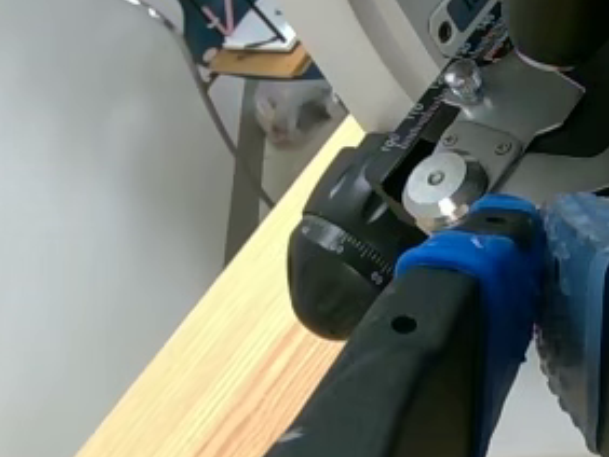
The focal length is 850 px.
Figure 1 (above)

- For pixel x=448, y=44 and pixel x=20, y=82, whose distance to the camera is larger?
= pixel x=20, y=82
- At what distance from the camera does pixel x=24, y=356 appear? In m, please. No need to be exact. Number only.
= 1.3
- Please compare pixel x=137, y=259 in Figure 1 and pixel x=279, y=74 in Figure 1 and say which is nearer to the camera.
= pixel x=279, y=74 in Figure 1
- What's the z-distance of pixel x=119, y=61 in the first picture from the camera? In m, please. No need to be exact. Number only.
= 1.4
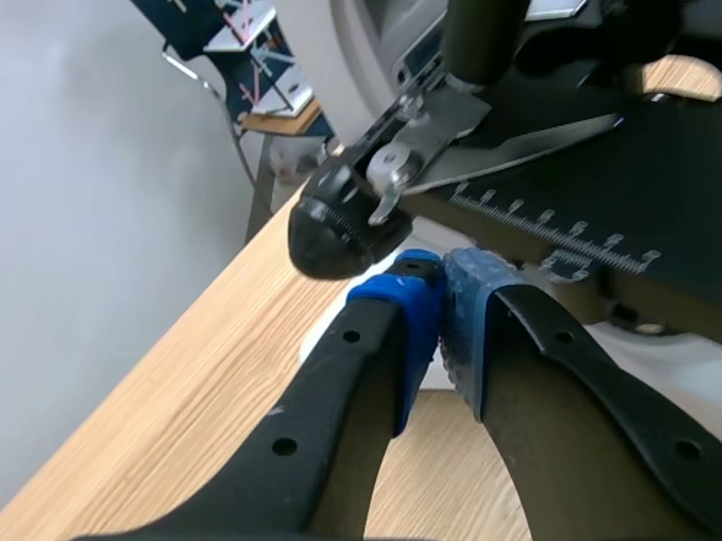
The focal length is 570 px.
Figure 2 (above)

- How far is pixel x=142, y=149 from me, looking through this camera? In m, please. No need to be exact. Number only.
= 1.3
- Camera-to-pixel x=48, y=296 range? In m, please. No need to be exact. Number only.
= 1.1
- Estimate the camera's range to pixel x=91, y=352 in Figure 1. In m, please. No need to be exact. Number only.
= 1.3
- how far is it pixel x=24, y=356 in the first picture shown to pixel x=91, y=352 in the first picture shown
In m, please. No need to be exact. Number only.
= 0.1
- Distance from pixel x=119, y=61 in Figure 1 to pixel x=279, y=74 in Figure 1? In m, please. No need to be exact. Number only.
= 0.4
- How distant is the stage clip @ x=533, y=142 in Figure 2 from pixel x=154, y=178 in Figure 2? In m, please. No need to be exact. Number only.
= 1.3
